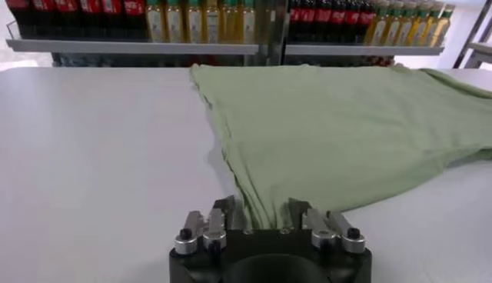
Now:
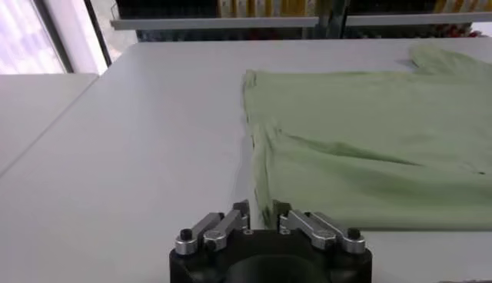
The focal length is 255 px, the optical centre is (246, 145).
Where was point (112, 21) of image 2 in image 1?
[10, 41]
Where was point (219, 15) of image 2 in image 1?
[150, 40]
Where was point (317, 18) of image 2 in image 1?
[257, 46]
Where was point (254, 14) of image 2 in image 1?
[189, 40]
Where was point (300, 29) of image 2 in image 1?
[242, 57]
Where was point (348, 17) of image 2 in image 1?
[287, 46]
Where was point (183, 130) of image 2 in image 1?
[39, 213]
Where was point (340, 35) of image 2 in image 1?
[281, 64]
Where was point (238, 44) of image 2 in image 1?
[161, 73]
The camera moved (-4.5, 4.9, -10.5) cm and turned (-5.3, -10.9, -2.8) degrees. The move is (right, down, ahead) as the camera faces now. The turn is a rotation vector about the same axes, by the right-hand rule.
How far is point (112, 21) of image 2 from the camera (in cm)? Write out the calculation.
Match in image 1: (10, 41)
Lens distortion: small
Corrected for the turn = (10, 41) rotated by (5.3, 10.9, 2.8) degrees = (85, 20)
Parallax in x = 85 - 112 = -27 px
Pixels from centre = 85 - 246 = -161 px
Depth = (focal length * move right - pixels from centre * move ahead) / parallax = (255 * (-4.5) - (-161) * (-10.5)) / (-27) = (-1147.5 - 1690.5) / (-27) = -2838 / (-27) = 105.1 cm
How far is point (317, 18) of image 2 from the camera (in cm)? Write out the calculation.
Match in image 1: (257, 46)
Lens distortion: small
Corrected for the turn = (257, 46) rotated by (5.3, 10.9, 2.8) degrees = (314, 16)
Parallax in x = 314 - 317 = -3 px, too small to triangulate
Depth by eye ~ 106.9 cm
